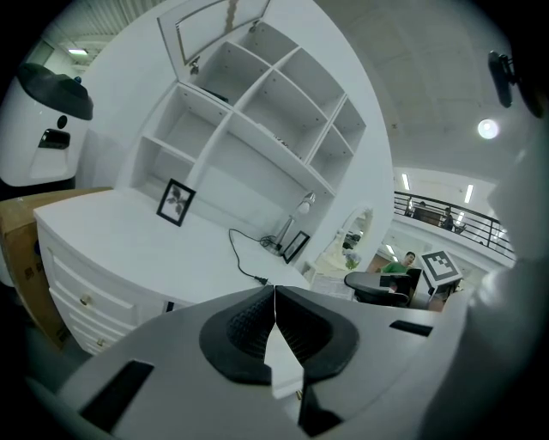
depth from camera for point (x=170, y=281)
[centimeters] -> 21 cm.
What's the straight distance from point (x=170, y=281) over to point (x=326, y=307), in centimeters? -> Looks like 30 cm.
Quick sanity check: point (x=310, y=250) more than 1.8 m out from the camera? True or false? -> False
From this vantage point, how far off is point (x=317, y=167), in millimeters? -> The camera is 890 mm from point (x=317, y=167).
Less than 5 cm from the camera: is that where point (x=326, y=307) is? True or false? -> False
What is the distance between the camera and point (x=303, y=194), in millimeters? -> Roughly 926 mm from the viewpoint.
